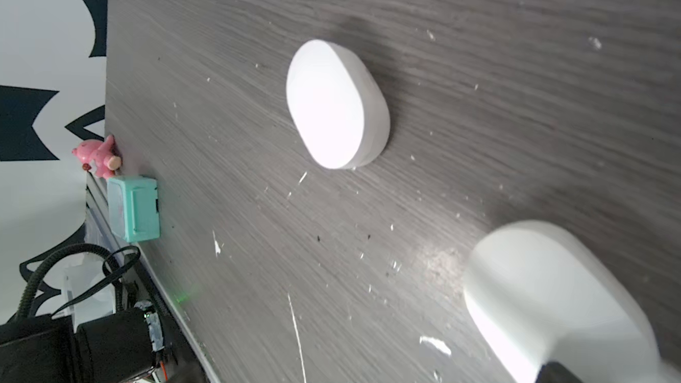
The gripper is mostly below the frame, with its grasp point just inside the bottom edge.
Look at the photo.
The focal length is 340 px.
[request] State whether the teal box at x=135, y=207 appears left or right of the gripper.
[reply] left
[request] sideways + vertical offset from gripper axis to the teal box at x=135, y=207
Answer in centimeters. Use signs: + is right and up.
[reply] (-23.6, -8.8)
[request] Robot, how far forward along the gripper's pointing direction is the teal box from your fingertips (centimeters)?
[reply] 24.3
